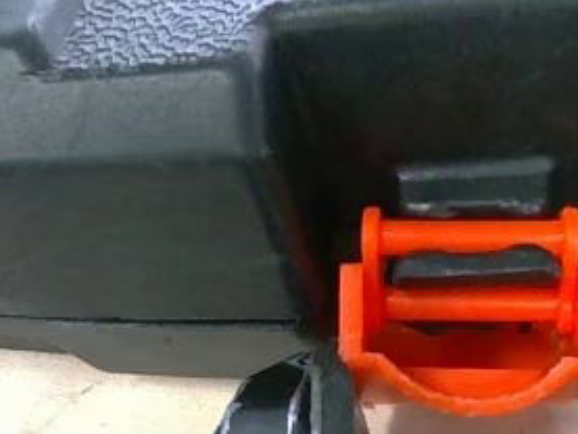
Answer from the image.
Q: How far back from the lens is the spot at pixel (x=570, y=65)?
(A) 3.9 cm
(B) 2.2 cm
(C) 6.9 cm
(D) 12.2 cm
A: C
Q: Tell me if the spot at pixel (x=576, y=17) is farther away than the spot at pixel (x=441, y=347).
(A) Yes
(B) No
A: B
Q: Camera distance of the spot at pixel (x=88, y=226)?
(A) 8.0 cm
(B) 3.7 cm
A: A
Q: Where along the depth axis is the small orange latch at (x=472, y=305), counting from the camera?
(A) 8.4 cm
(B) 3.9 cm
A: A
Q: The spot at pixel (x=374, y=105): less than 9.8 cm from camera?
(A) No
(B) Yes
A: B
Q: So how far is the spot at pixel (x=345, y=19) from the small orange latch at (x=472, y=305)?
(A) 1.5 cm
(B) 6.8 cm
(C) 3.2 cm
A: C
